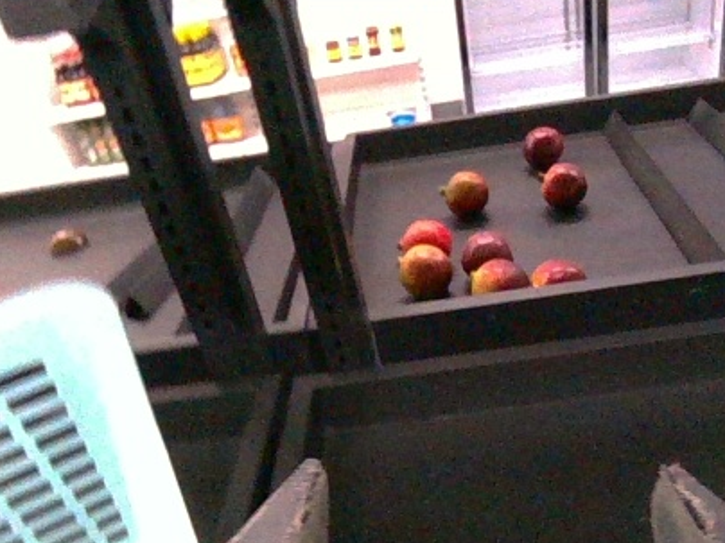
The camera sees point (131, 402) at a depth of three hundred eight millimetres.
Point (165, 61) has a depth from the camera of seven hundred twenty-nine millimetres.
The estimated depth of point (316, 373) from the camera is eight hundred seventy-nine millimetres.
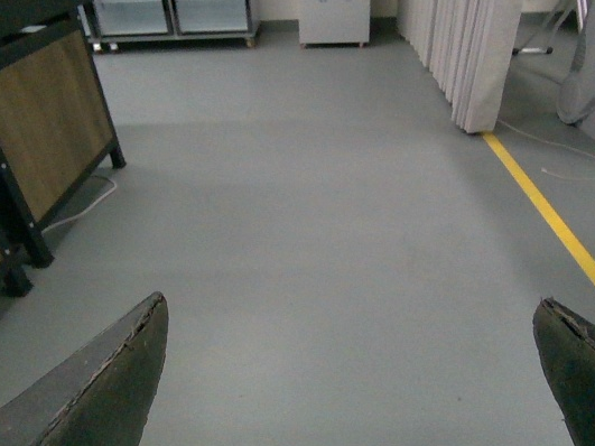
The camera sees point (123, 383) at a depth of eighty-one millimetres.
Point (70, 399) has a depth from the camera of sixty-nine millimetres.
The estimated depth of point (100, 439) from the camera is seventy-six millimetres.
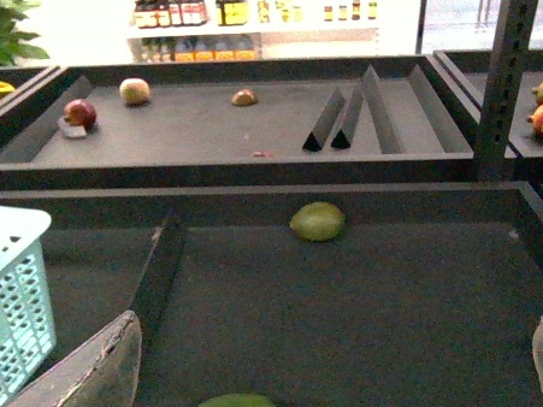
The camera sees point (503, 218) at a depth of eight hundred forty millimetres.
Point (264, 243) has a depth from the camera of eight hundred seventeen millimetres.
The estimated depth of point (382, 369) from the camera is five hundred eighty millimetres.
